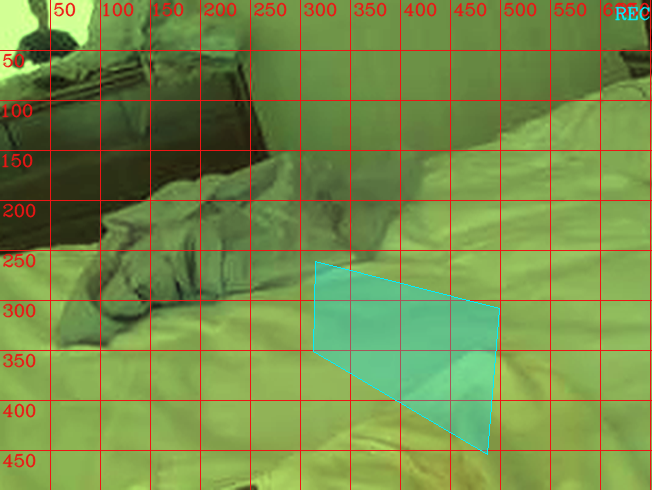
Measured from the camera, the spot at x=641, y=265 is 84 centimetres away.
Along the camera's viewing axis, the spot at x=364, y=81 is 364 centimetres out.
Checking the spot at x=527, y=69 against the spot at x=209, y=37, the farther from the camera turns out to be the spot at x=527, y=69.
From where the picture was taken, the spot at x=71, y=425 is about 87 centimetres away.
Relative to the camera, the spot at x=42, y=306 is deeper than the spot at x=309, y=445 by 69 centimetres.
